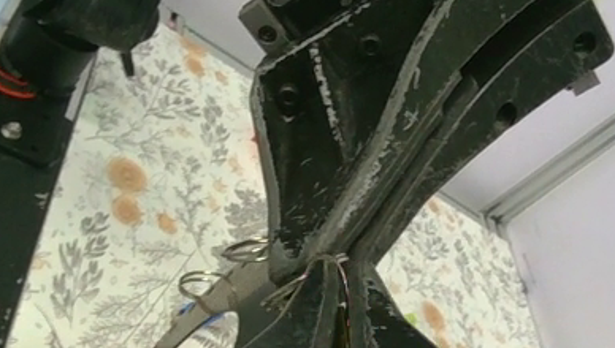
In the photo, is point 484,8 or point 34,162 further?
point 34,162

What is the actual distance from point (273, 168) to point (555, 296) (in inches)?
36.56

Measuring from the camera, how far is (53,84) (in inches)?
23.26

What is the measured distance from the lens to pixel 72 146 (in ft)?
1.96

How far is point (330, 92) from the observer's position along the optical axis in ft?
0.65

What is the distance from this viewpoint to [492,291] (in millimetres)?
957

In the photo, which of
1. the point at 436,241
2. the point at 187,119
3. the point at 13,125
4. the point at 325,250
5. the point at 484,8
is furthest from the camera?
the point at 436,241

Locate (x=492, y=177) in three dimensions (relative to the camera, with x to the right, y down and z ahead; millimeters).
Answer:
(311, 7, 1134)

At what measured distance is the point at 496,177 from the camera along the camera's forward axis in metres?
1.14

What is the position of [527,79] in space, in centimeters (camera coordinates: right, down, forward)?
(6.5, -2.8, 19.9)

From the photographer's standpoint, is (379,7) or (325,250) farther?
(379,7)

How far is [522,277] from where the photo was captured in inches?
41.54

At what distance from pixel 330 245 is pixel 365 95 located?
0.05 m

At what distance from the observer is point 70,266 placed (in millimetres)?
520

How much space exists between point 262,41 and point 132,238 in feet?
1.28

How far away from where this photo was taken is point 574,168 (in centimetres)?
109.2

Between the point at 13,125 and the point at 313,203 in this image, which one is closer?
the point at 313,203

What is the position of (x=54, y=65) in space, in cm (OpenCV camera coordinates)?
(-20.6, -8.9, 57.6)

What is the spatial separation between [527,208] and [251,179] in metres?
0.60

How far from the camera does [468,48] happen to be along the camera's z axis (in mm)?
188

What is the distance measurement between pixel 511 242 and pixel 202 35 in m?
0.60

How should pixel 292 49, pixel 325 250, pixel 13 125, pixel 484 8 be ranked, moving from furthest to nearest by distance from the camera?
pixel 13 125 → pixel 292 49 → pixel 484 8 → pixel 325 250
